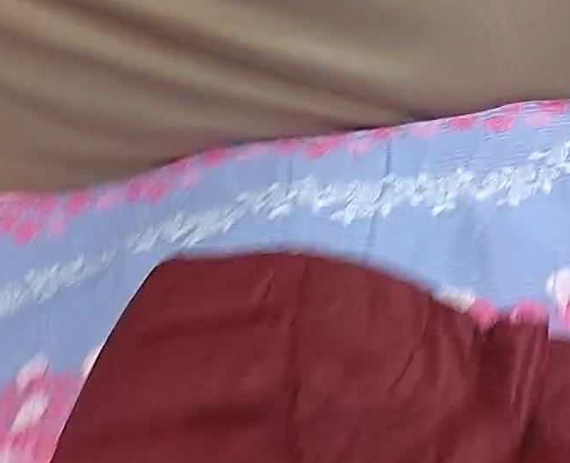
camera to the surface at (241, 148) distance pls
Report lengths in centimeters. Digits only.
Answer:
63.0
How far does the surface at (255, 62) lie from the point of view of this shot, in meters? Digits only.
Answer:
0.556
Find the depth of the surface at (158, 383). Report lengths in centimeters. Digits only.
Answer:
23.5
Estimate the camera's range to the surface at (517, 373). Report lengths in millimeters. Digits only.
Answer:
197
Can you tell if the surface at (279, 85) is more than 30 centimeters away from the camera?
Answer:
Yep.
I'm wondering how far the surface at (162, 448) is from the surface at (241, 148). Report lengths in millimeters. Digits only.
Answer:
464
